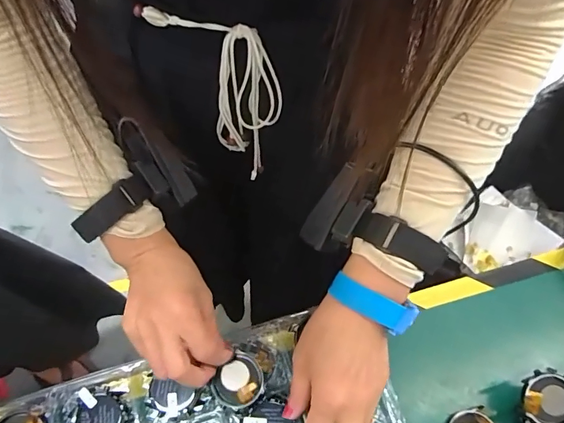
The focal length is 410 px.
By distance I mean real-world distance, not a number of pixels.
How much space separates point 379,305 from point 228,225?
43.2 cm

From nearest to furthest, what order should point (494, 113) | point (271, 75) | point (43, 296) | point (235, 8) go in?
point (494, 113) → point (235, 8) → point (271, 75) → point (43, 296)

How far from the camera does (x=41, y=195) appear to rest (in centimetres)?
135.4

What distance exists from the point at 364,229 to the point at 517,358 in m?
0.289

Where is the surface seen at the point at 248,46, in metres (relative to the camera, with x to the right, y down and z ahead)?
(-0.027, -0.121, 0.325)

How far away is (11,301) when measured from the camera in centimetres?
67.4

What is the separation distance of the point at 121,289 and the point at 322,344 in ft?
3.228

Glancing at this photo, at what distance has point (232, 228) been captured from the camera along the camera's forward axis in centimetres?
70.2

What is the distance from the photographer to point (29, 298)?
0.698 m

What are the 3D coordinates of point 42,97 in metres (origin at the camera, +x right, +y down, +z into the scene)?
(-0.167, -0.078, 0.289)

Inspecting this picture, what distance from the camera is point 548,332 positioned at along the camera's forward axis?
0.445 m

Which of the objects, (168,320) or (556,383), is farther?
(556,383)

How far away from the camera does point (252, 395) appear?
33.5 centimetres

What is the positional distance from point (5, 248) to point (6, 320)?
13.4 centimetres

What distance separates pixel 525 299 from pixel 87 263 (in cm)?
112.6

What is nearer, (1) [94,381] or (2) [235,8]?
(2) [235,8]

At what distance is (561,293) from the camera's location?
44.6cm

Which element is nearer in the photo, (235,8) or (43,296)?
(235,8)

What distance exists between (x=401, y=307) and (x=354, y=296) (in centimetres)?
3.5

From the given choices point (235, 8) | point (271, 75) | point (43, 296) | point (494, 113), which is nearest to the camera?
point (494, 113)

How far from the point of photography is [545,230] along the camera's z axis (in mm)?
1043

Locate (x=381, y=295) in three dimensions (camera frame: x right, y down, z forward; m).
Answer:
(0.073, 0.064, 0.306)

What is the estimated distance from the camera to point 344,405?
28.2 centimetres
